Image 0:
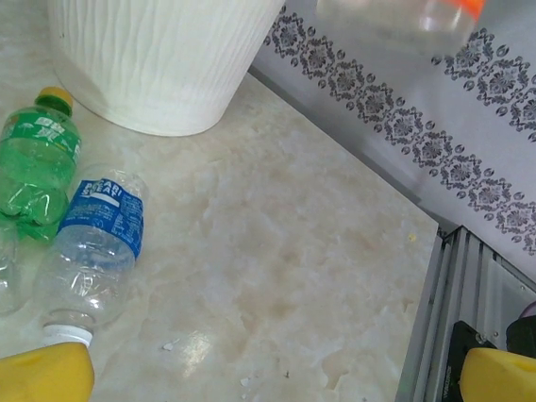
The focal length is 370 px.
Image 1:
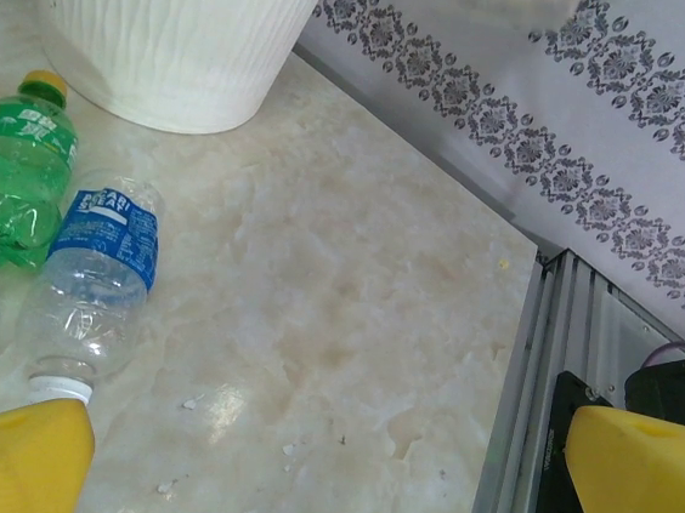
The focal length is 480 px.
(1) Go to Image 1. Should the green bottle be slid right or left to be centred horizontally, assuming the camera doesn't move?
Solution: right
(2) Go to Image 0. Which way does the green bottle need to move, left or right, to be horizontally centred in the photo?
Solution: right
